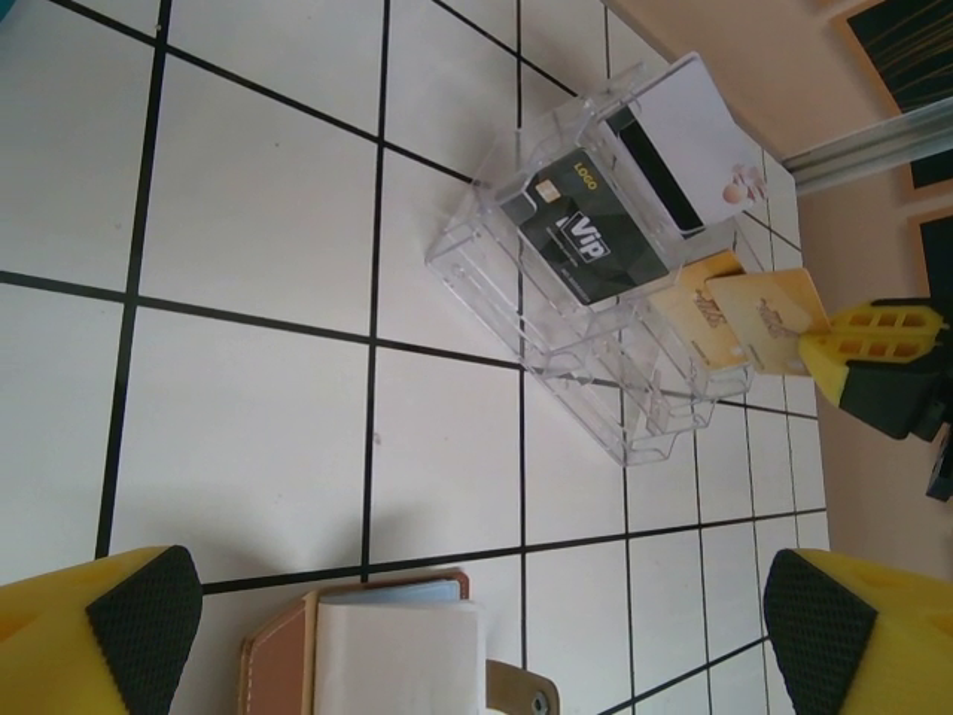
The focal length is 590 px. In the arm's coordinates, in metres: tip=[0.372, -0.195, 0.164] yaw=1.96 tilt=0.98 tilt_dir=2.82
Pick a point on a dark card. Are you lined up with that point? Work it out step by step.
Dark card: at (588, 239)
Spot straight below the gripper: (168, 529)
Error right in the image ≈ 0.169 m
Error up in the image ≈ 0.140 m
Image right, in the arm's axes = (cos(yaw), sin(yaw)) = (cos(1.96), sin(1.96)) = (-0.379, 0.925)
Image up, in the arm's axes = (-sin(yaw), cos(yaw)) = (-0.925, -0.379)
Move = error right * image right + error up * image up = 0.169 * (-0.379, 0.925) + 0.140 * (-0.925, -0.379) = (-0.194, 0.103) m
Goal = tip + move = (0.372, -0.195) + (-0.194, 0.103) = (0.178, -0.092) m
Length of the move = sqrt((-0.194)^2 + 0.103^2) = 0.220 m
Lined up (within 0.02 m)? 0.220 >= 0.02, so no
